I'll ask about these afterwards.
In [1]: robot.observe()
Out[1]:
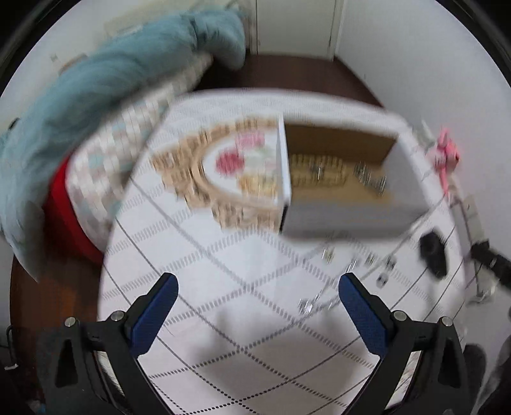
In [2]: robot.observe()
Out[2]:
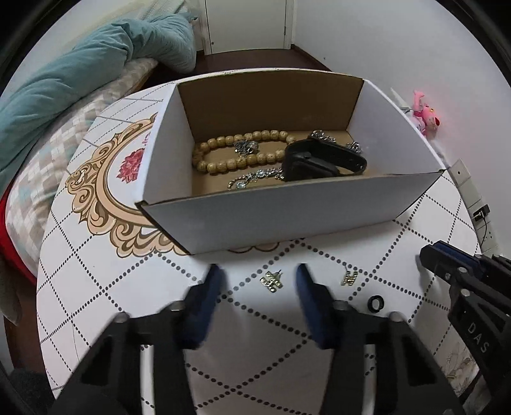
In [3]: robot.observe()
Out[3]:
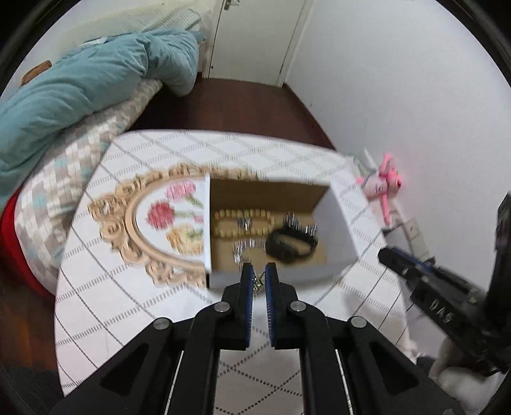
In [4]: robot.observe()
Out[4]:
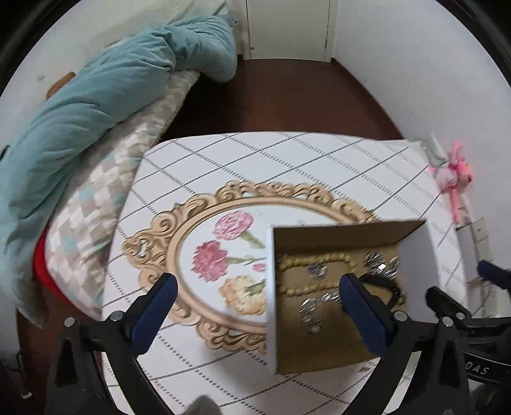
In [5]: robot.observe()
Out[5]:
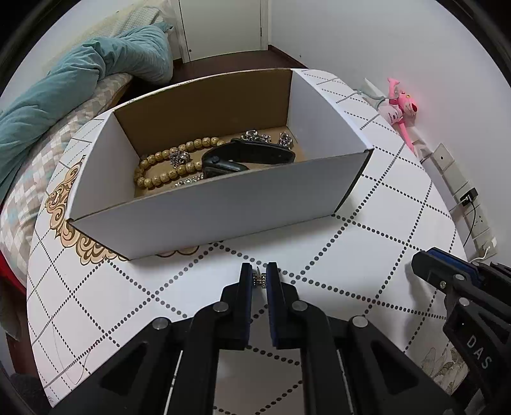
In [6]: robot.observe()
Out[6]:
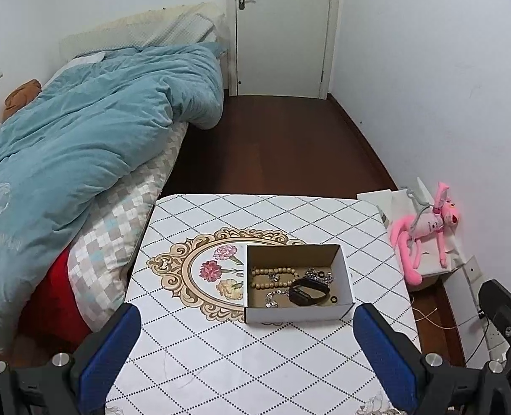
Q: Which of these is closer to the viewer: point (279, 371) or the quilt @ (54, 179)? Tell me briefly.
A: Point (279, 371) is closer.
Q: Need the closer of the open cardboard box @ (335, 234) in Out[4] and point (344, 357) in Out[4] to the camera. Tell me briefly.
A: Point (344, 357) in Out[4] sits closer.
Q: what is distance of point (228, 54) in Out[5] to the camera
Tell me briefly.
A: Estimated at 1542 mm.
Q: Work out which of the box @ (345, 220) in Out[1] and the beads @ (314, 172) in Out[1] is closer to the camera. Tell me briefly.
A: The box, it seems.
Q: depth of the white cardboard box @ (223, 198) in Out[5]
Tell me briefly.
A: Close to 95 mm.
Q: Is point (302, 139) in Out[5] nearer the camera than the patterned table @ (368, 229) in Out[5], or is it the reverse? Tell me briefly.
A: The patterned table @ (368, 229) in Out[5] is closer.
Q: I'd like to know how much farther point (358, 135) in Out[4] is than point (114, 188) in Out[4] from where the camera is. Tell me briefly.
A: 676 mm behind.
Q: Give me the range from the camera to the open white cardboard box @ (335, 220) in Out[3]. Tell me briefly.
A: Estimated at 261 mm.
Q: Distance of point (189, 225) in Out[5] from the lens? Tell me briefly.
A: About 110 mm from the camera.
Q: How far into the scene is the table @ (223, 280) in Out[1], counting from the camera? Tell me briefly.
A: Close to 199 mm.
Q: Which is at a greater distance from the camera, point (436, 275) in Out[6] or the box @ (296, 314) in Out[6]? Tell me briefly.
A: Point (436, 275) in Out[6], I'd say.
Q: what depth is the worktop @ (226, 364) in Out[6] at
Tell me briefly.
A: Its depth is about 358 mm.
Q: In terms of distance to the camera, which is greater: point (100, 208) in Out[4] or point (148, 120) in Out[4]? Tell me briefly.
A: That's point (148, 120) in Out[4].
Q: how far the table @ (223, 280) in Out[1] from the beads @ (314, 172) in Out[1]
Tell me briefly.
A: It's about 182 mm.
